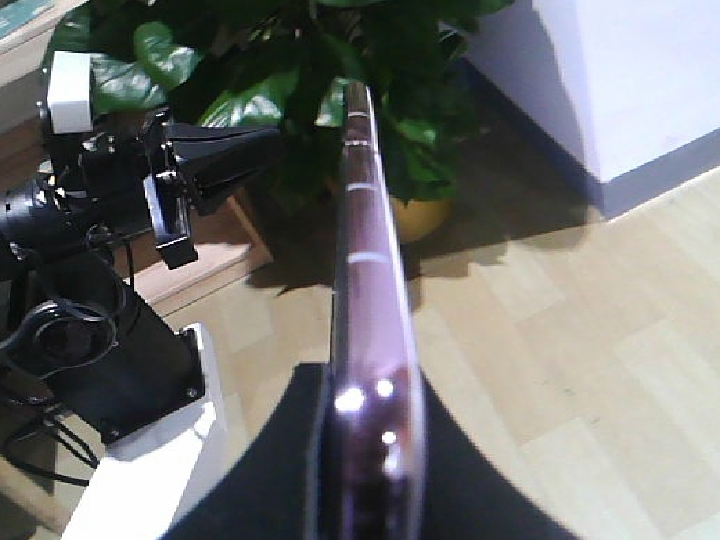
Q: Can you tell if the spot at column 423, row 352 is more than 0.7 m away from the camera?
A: Yep
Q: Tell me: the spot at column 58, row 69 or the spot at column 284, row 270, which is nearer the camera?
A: spot at column 58, row 69
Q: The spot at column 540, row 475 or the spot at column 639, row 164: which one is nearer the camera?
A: spot at column 540, row 475
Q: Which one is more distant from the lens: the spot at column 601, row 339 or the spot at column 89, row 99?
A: spot at column 601, row 339
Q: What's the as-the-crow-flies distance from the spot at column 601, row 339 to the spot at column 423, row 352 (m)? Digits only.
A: 0.36
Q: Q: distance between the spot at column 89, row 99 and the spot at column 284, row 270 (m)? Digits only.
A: 1.41
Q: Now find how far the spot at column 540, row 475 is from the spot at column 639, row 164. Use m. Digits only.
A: 0.70
